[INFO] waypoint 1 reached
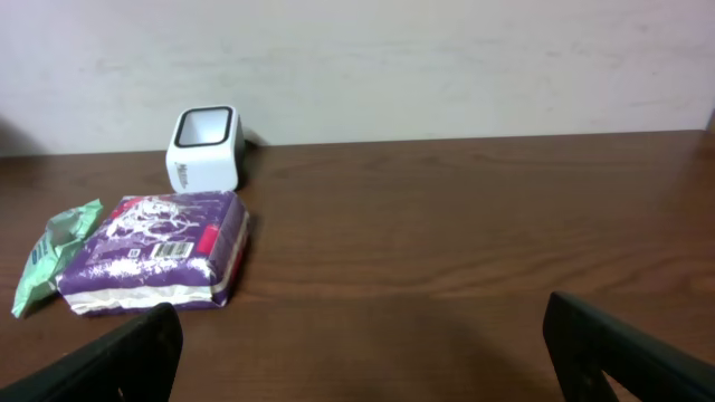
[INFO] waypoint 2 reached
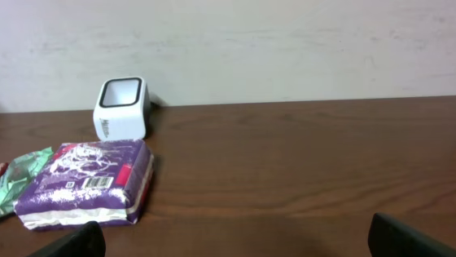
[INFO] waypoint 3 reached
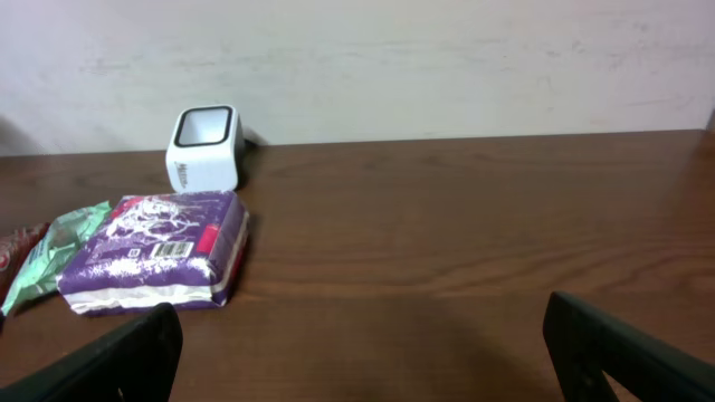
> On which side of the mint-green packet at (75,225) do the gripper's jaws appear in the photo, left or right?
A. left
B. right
B
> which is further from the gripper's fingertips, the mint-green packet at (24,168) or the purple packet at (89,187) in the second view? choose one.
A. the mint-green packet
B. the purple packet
A
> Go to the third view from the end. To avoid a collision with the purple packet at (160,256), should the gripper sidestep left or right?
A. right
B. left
A
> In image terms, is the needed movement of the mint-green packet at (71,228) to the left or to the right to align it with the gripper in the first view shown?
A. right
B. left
A
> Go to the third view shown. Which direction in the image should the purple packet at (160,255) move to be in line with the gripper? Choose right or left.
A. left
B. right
B
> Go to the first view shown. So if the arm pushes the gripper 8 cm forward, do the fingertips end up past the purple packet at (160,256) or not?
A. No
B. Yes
A
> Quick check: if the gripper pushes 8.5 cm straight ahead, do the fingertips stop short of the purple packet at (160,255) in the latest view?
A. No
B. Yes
B
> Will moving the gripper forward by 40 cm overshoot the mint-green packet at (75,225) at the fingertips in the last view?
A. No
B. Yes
B
